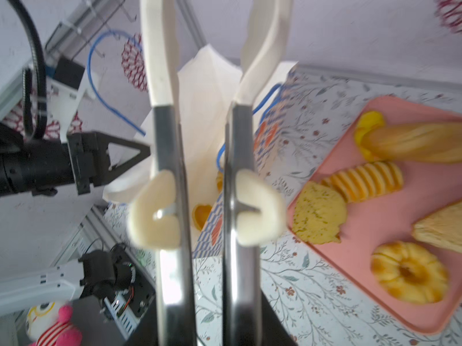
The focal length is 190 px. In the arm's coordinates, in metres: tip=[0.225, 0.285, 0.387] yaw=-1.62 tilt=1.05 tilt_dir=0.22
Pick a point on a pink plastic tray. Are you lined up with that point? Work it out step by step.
Pink plastic tray: pixel (385, 233)
Going straight down, the gripper lands at: (288, 284)
Error right in the picture ≈ 0.186 m
Error up in the picture ≈ 0.074 m
Picture right, in the arm's axes = (cos(yaw), sin(yaw)) = (cos(-1.62), sin(-1.62)) = (-0.049, -0.999)
Picture up, in the arm's axes = (-sin(yaw), cos(yaw)) = (0.999, -0.049)
Move = error right × picture right + error up × picture up = 0.186 × (-0.049, -0.999) + 0.074 × (0.999, -0.049) = (0.065, -0.189) m
Goal = tip + move = (0.225, 0.285) + (0.065, -0.189) = (0.290, 0.096) m
Length of the move = √(0.065² + (-0.189)²) = 0.200 m
Lined up (within 0.02 m)? 0.200 ≥ 0.02, so no
